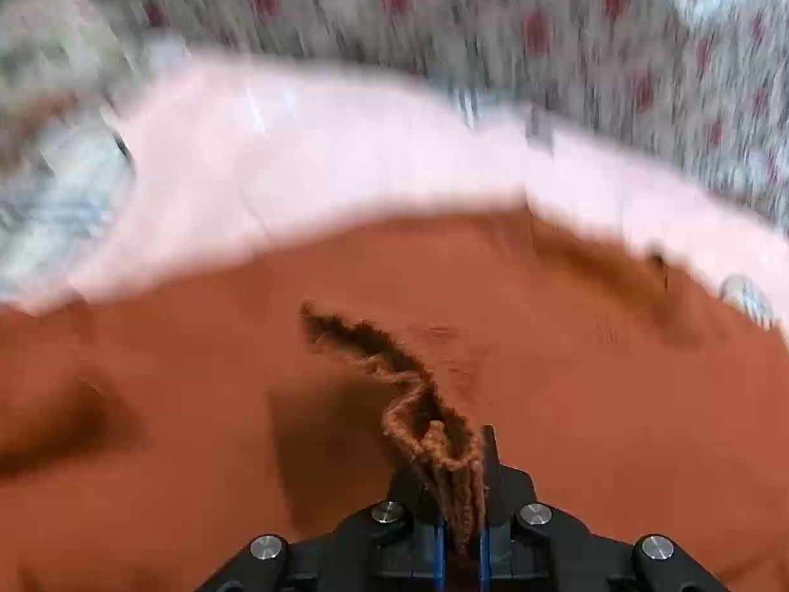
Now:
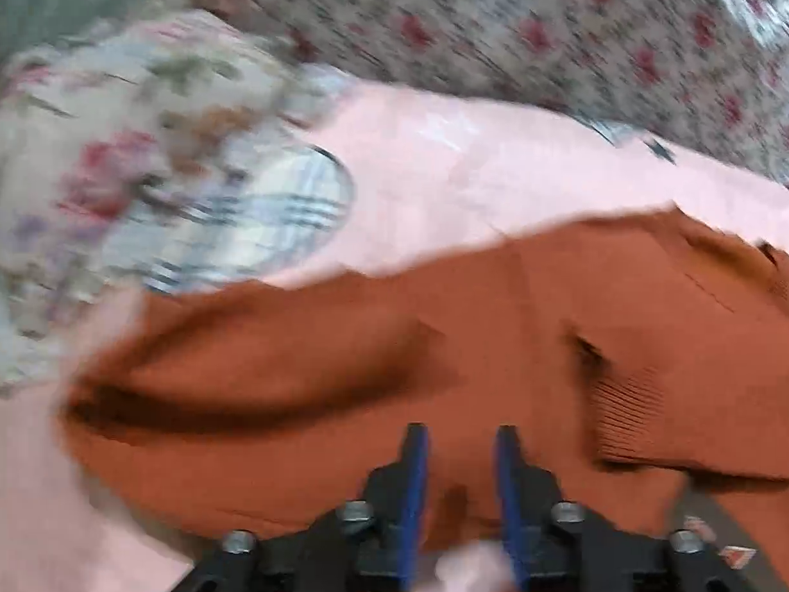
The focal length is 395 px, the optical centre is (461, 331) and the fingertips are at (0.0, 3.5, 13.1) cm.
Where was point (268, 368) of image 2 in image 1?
out of view
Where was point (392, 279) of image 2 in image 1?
[124, 306]
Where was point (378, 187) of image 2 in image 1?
[156, 183]
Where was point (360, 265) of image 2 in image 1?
[95, 287]
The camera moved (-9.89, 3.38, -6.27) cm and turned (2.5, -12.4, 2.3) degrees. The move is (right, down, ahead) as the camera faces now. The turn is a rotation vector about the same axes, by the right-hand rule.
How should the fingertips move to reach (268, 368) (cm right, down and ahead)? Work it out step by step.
Match in image 1: out of view, so can't triangulate
Depth ≈ 16.7 cm
Right of the camera ≈ -8.9 cm
Down from the camera ≈ 1.7 cm
Offset = (right, down, depth) - fingertips = (-8.9, 1.7, 16.7) - (0.0, 3.5, 13.1) = (-8.9, -1.8, 3.6) cm
Between the fingers? no
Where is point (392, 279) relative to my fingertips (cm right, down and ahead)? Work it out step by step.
Match in image 1: (124, 306)
Lens distortion: too large to triangulate
Depth ≈ 25.2 cm
Right of the camera = (x - centre x) * depth / focal length = (392 - 461) * 25.2 / 395 = -4.4 cm
Down from the camera = (y - centre y) * depth / focal length = (279 - 331) * 25.2 / 395 = -3.3 cm
Offset = (right, down, depth) - fingertips = (-4.4, -3.3, 25.2) - (0.0, 3.5, 13.1) = (-4.4, -6.8, 12.1) cm
Between the fingers? no
